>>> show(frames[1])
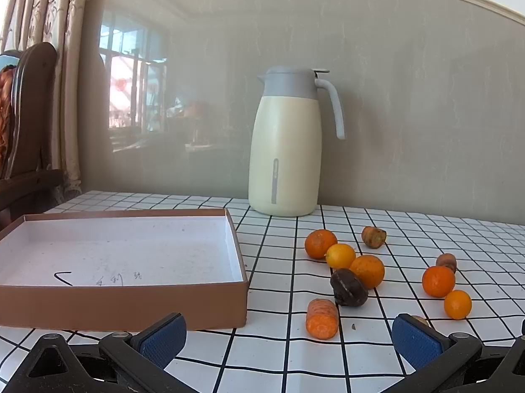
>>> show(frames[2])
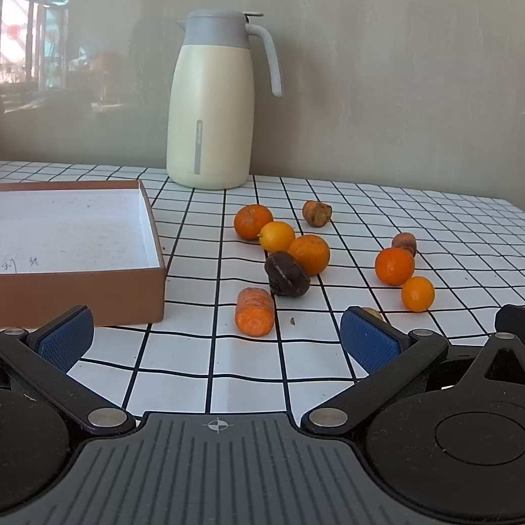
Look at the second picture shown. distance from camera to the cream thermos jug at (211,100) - 51.8 cm
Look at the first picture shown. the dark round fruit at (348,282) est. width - 3.0 cm
